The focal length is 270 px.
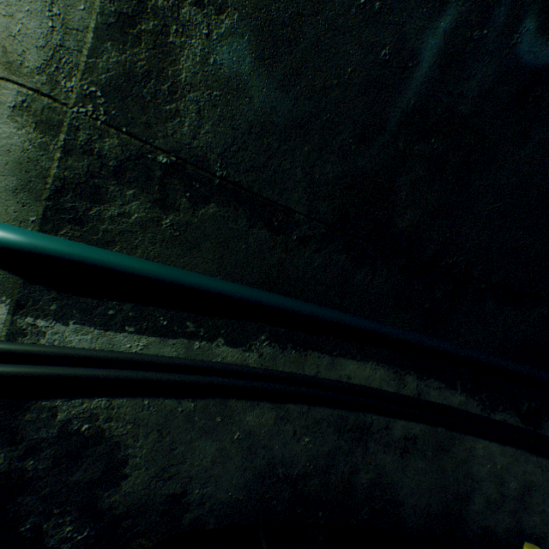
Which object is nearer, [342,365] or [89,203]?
[89,203]

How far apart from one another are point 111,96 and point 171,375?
1432 millimetres

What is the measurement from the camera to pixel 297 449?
211 centimetres

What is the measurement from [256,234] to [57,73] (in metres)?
1.14

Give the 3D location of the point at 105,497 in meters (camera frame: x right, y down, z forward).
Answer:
(-0.97, 1.27, 1.57)

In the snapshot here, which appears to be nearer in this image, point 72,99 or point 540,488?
point 72,99

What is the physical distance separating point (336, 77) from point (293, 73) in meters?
0.24

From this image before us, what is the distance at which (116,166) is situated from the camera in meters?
1.32

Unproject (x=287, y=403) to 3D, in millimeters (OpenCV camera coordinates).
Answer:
(99, 965, 2053)

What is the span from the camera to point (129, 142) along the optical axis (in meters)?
1.32

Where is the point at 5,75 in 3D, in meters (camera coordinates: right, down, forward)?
(-1.08, -0.80, 1.10)

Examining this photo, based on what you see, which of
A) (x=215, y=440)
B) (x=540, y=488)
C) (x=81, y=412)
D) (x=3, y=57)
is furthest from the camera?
(x=540, y=488)

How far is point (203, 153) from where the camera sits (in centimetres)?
148

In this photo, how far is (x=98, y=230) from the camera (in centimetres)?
135

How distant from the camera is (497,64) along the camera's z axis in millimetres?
1520

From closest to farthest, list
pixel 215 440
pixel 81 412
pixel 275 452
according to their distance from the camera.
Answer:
pixel 81 412, pixel 215 440, pixel 275 452

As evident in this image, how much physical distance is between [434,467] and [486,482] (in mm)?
446

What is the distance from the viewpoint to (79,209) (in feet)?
4.26

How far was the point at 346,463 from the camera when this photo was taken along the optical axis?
2.24 m

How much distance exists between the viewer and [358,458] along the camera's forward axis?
2275 millimetres

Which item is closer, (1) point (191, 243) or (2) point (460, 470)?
(1) point (191, 243)

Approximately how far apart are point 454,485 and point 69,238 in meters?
3.38

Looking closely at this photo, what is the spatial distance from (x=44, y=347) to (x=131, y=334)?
1.22 ft
